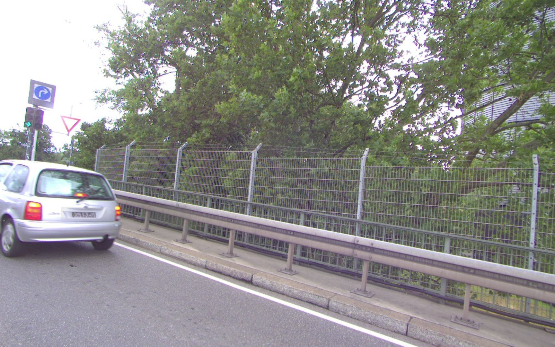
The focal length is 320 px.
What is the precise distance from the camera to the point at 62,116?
590 inches

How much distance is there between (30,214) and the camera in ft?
14.6

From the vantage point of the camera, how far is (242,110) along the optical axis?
8.97 m

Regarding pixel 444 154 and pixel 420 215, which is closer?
pixel 420 215

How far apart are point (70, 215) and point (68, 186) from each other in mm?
718

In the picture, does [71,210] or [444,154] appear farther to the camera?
[444,154]

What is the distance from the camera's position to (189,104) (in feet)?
39.5

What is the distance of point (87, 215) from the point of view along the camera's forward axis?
4.85 m

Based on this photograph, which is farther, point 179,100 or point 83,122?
point 83,122

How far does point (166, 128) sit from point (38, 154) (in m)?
40.1

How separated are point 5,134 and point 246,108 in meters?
56.8

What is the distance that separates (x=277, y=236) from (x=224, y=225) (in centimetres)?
124

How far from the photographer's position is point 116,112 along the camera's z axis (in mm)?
18488

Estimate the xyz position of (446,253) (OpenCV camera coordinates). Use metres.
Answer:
(2.70, 1.23, 4.91)

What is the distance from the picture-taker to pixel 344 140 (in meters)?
7.98

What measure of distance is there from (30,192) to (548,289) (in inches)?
287

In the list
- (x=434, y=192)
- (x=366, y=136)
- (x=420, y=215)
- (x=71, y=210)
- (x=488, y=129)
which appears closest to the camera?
(x=71, y=210)

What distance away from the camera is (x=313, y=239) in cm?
507

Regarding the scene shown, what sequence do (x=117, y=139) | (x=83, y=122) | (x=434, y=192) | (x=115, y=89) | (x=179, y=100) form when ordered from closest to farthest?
(x=434, y=192)
(x=179, y=100)
(x=117, y=139)
(x=83, y=122)
(x=115, y=89)

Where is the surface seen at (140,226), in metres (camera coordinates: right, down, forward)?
(-3.44, 1.30, 8.06)

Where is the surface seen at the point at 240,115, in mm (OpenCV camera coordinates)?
(-1068, -1632, 9446)

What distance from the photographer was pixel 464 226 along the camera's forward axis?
5.12 m

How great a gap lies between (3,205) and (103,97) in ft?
57.6
